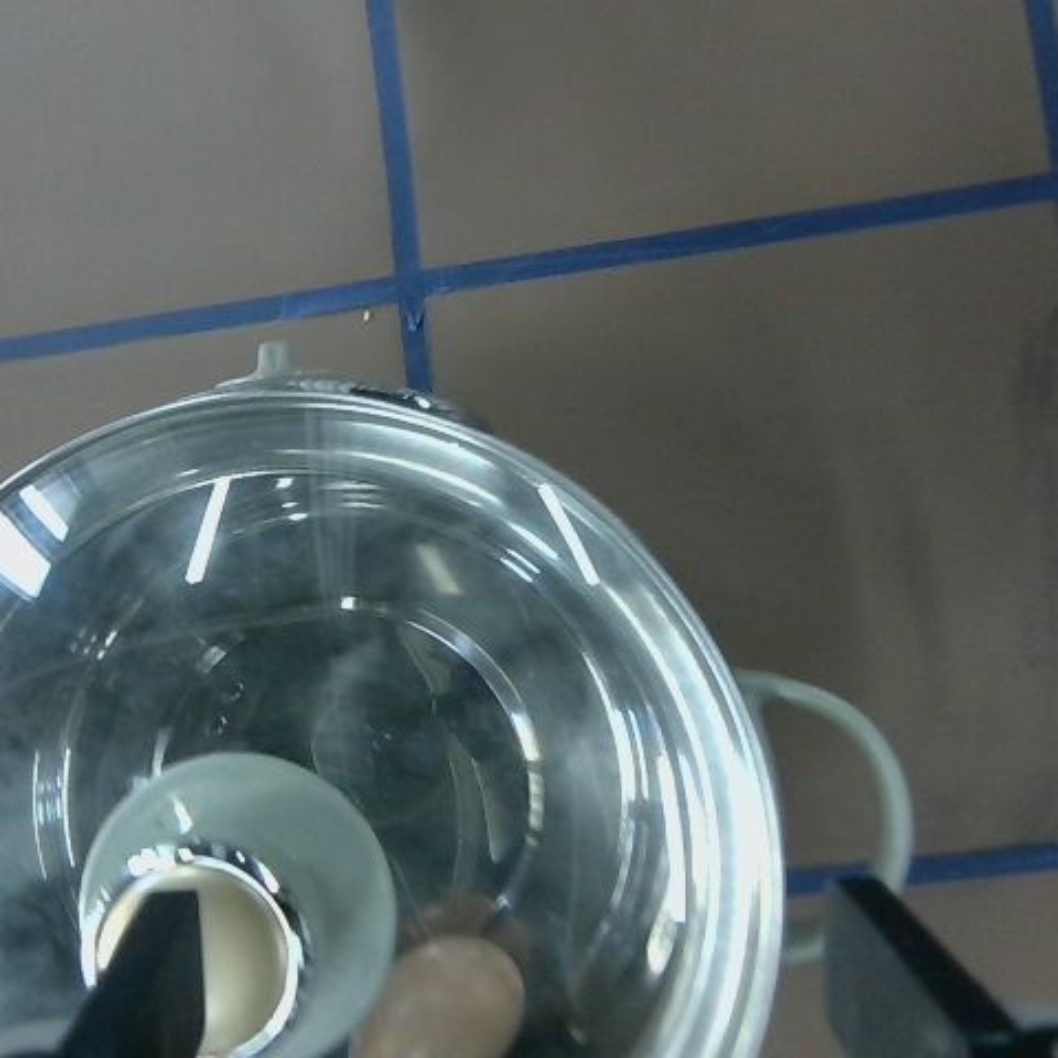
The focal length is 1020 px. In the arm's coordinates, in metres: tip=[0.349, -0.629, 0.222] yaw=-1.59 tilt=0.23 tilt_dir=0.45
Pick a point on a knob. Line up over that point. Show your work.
Knob: at (236, 937)
Spot straight below the gripper: (525, 773)
Gap right in the image: about -0.055 m
Gap up in the image: about -0.015 m
Image right, in the arm's axes = (cos(yaw), sin(yaw)) = (cos(-1.59), sin(-1.59)) = (-0.019, -1.000)
Image up, in the arm's axes = (-sin(yaw), cos(yaw)) = (1.000, -0.019)
Move = gap right * image right + gap up * image up = -0.055 * (-0.019, -1.000) + (-0.015) * (1.000, -0.019) = (-0.014, 0.055) m
New position = tip + move = (0.349, -0.629) + (-0.014, 0.055) = (0.335, -0.574) m
Distance to move = sqrt((-0.014)^2 + 0.055^2) = 0.057 m
Already lined up (within 0.02 m)? 0.057 >= 0.02, so no
